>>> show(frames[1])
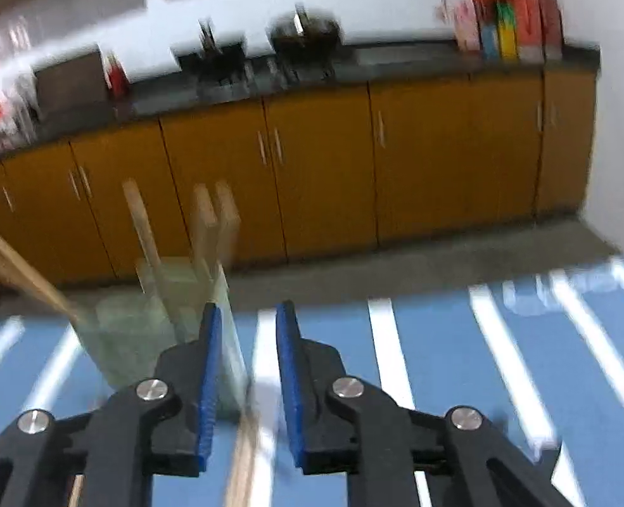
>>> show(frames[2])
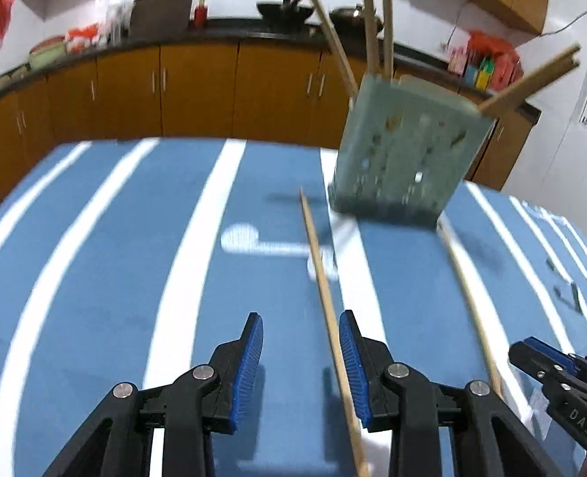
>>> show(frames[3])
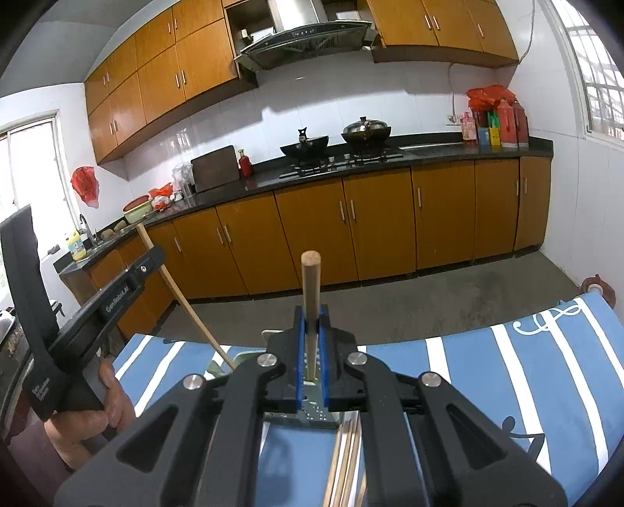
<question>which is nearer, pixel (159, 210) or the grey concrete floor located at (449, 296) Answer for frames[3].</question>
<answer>the grey concrete floor located at (449, 296)</answer>
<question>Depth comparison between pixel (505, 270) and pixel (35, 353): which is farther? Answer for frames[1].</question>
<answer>pixel (505, 270)</answer>
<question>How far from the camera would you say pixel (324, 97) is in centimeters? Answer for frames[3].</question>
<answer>about 148.6 cm</answer>
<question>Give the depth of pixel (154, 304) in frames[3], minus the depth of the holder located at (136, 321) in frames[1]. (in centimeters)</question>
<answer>130.9 cm</answer>
